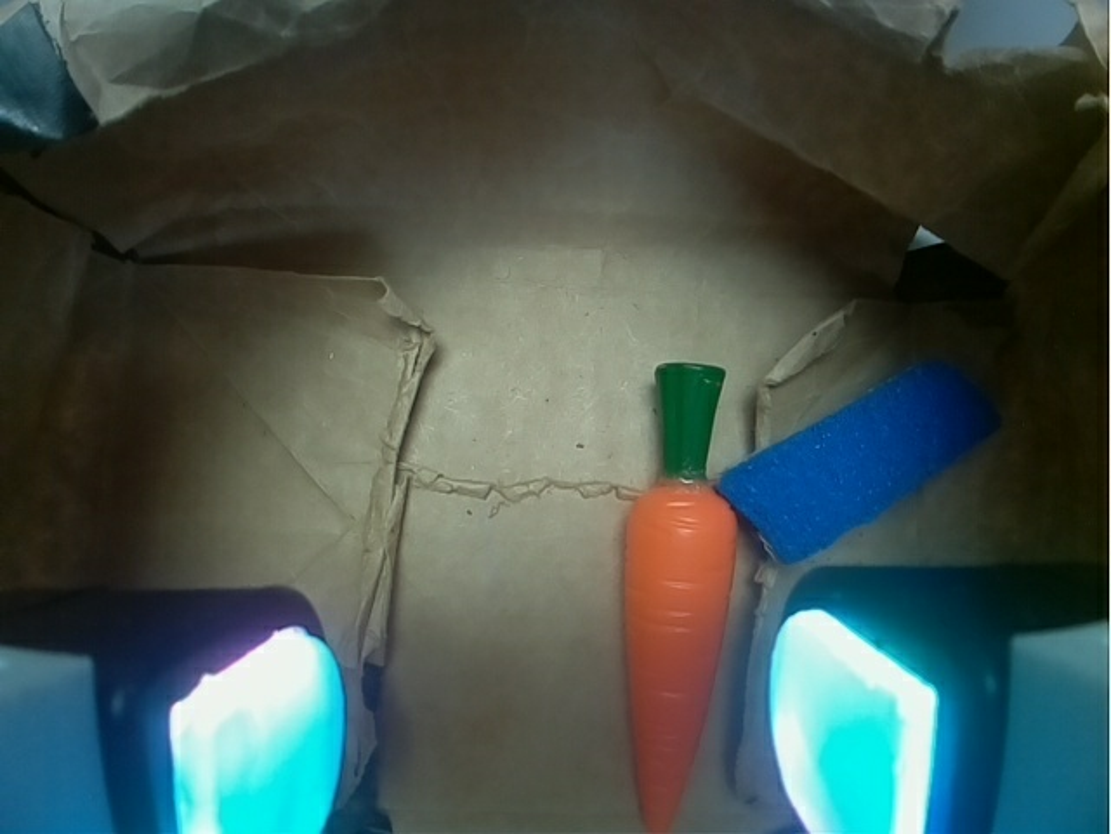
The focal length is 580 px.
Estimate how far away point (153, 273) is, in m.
0.17
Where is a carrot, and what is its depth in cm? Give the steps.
Pixel: (681, 534)
Endpoints: (625, 595), (729, 602)
Span in the image = sqrt((729 - 625)**2 + (602 - 595)**2) = 104 px
Real span ~ 2.7 cm
Depth = focal length * real span / span in the image = 580 * 2.7 / 104 = 15.1 cm
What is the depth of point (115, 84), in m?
0.07
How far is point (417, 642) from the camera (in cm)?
15.9
